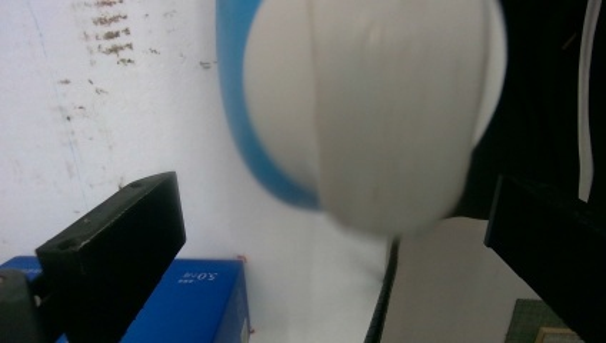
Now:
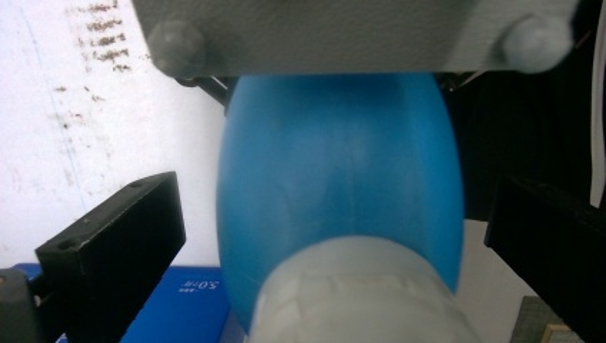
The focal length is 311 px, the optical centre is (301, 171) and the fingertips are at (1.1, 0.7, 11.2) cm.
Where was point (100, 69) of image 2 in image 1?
[105, 62]
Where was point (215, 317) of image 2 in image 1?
[214, 307]
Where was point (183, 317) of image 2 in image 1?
[183, 307]
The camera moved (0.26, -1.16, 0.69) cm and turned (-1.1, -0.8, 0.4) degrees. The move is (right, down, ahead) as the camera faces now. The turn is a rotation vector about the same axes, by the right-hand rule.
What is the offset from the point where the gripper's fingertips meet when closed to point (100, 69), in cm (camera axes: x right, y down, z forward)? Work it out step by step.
In image 1: (105, 62)
Lens distortion: small
Corrected for the turn = (105, 62) rotated by (1.1, 0.8, -0.4) degrees = (109, 58)
Parallax in y = 58 - 69 = -11 px
Pixels from centre = 58 - 171 = -113 px
Depth = (focal length * move down - pixels from centre * move ahead) / parallax = (311 * (-1.16) - (-113) * 0.69) / (-11) = (-360.76 - (-77.97)) / (-11) = -282.79 / (-11) = 25.7 cm
Right of the camera ≈ -16.8 cm
Down from the camera ≈ -8.5 cm
Offset = (right, down, depth) - fingertips = (-16.8, -8.5, 25.7) - (1.1, 0.7, 11.2) = (-17.9, -9.2, 14.5) cm
Between the fingers? no
